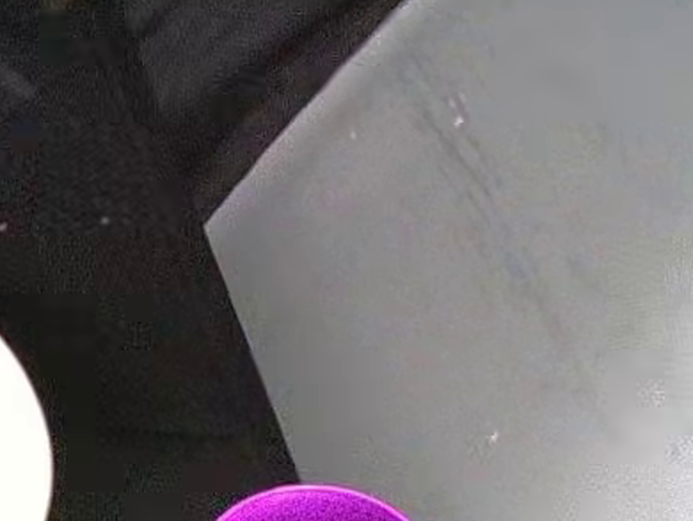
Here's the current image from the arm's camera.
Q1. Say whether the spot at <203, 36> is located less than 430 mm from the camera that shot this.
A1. No

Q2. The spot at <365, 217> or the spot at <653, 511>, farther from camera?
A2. The spot at <365, 217>

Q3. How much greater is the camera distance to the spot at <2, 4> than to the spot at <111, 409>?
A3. Roughly 175 mm

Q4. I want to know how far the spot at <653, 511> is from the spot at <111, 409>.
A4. Roughly 480 mm

